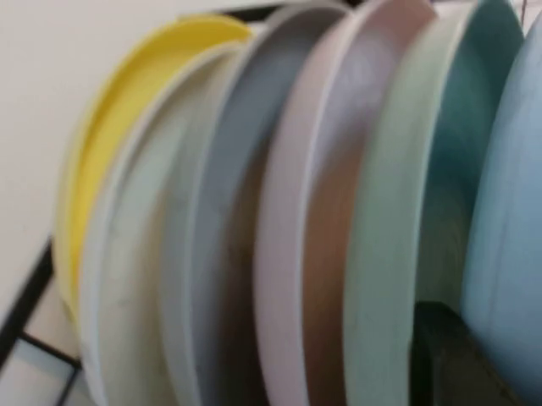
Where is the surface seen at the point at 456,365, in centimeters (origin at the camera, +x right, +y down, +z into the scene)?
(3.0, 2.6, 8.4)

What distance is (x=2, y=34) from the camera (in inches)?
10.43

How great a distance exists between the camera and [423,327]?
4.07 inches

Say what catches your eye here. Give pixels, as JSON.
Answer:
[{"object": "mint-green plate", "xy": [399, 211]}, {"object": "blue plate", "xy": [517, 211]}]

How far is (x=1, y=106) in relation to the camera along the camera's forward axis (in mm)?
269

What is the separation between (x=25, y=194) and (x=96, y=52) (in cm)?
9.4

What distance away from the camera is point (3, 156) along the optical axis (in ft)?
0.90

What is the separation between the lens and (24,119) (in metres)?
0.28

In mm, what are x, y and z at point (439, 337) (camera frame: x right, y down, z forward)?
(30, 24, 95)

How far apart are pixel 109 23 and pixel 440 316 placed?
286mm

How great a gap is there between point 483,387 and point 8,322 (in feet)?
0.90

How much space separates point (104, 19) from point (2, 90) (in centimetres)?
7.9

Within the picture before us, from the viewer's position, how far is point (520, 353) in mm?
101

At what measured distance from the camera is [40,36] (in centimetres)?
28.0

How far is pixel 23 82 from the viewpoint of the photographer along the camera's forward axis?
0.28 meters

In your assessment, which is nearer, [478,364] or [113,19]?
[478,364]
